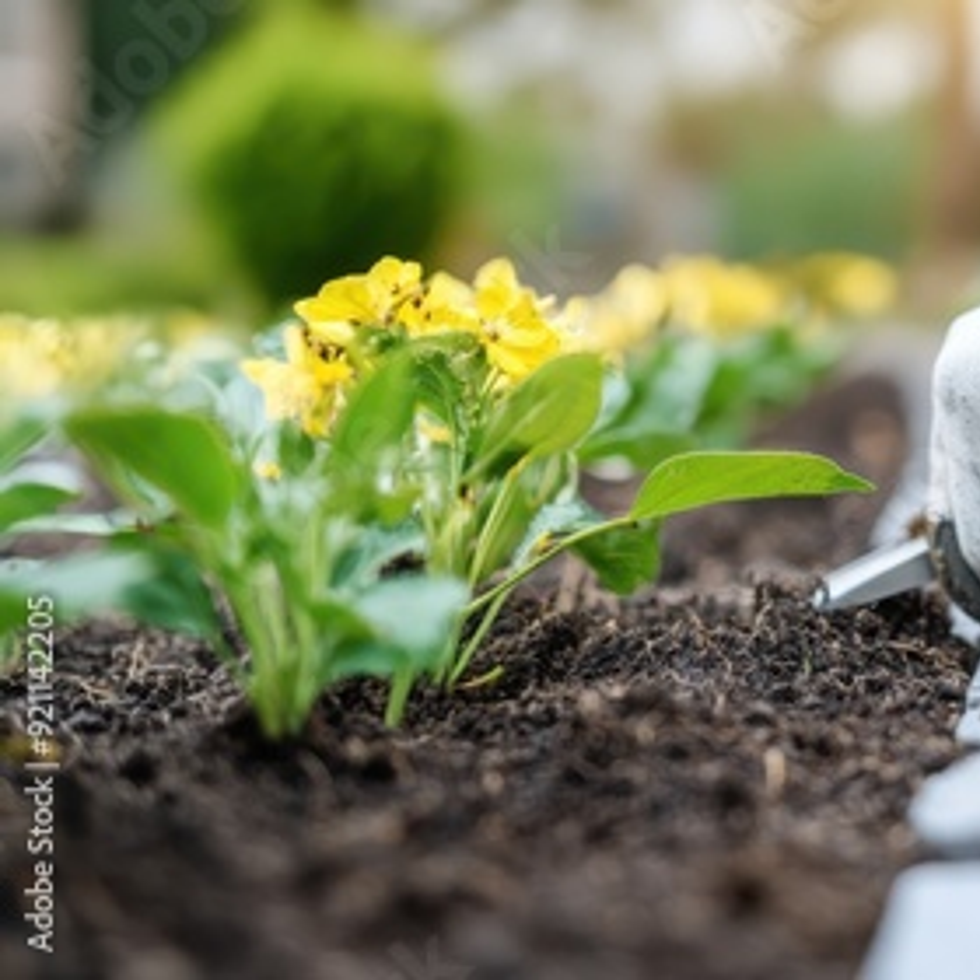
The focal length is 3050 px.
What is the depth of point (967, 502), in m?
1.079
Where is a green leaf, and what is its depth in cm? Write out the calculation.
Pixel: (740, 481)
Edge pixels: (638, 491), (873, 484)
Apparent size = √((873 - 638)² + (491 - 484)²) = 235 px
True size ≈ 8.0 cm
Distance from the camera = focal length × true size / apparent size = 3050 × 8.0 / 235 = 103.8 cm
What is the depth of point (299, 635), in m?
0.957
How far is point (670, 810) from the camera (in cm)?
90.4
